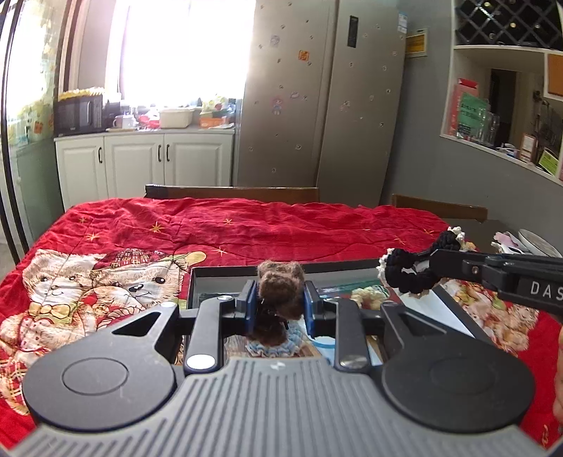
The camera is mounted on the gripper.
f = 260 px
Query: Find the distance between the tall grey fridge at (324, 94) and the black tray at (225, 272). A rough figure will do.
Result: 1.2 m
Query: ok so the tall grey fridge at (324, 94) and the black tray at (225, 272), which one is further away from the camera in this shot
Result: The tall grey fridge
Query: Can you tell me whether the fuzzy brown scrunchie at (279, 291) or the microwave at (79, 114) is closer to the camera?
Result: The fuzzy brown scrunchie
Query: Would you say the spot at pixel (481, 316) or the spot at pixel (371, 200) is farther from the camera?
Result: The spot at pixel (371, 200)
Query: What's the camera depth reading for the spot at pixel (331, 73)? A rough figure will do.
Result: 1.2 m
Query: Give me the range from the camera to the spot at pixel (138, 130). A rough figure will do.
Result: 1.5 m
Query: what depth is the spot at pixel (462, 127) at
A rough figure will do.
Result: 1.0 m
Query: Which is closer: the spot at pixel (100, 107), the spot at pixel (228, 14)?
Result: The spot at pixel (100, 107)
